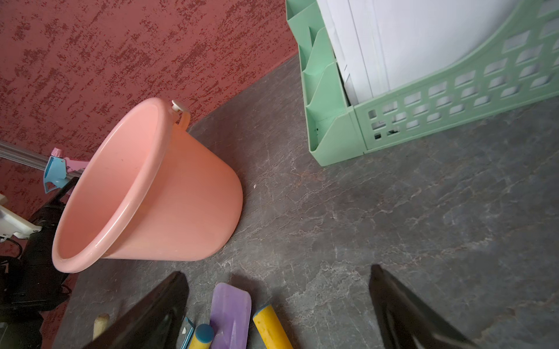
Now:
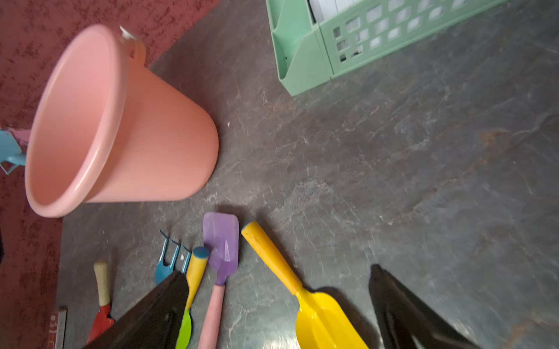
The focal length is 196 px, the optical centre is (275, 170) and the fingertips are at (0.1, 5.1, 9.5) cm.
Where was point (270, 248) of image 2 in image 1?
[285, 347]
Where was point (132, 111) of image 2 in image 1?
[165, 172]
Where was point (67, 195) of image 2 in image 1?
[88, 250]
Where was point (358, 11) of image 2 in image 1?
[395, 97]
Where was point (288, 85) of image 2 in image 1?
[318, 157]
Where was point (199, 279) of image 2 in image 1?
out of view
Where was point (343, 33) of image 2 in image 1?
[378, 114]
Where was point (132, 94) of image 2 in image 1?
[169, 155]
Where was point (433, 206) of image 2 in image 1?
[512, 337]
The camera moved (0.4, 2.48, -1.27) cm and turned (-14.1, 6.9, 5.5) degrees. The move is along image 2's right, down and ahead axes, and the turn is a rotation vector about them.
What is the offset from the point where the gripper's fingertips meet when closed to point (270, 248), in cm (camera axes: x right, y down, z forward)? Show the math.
Same point in image 1: (285, 347)
Lens distortion: small, but non-square pixels can throw off triangulation
Depth by eye ≈ 26.0 cm
Right of the camera ≈ -0.7 cm
Down from the camera ≈ 9.6 cm
Offset = (right, down, depth) - fingertips = (-0.7, 9.6, 26.0) - (0.1, 5.1, 9.5) = (-0.8, 4.5, 16.5) cm
Is that point where the fingertips would close? no
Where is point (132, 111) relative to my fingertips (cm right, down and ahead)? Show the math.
Same point in image 1: (165, 172)
Lens distortion: small, but non-square pixels can throw off triangulation
Depth by eye ≈ 20.5 cm
Right of the camera ≈ -15.0 cm
Down from the camera ≈ -5.8 cm
Offset = (right, down, depth) - fingertips = (-15.0, -5.8, 20.5) - (0.1, 5.1, 9.5) = (-15.1, -10.9, 11.0) cm
Is that point where the fingertips would close? no
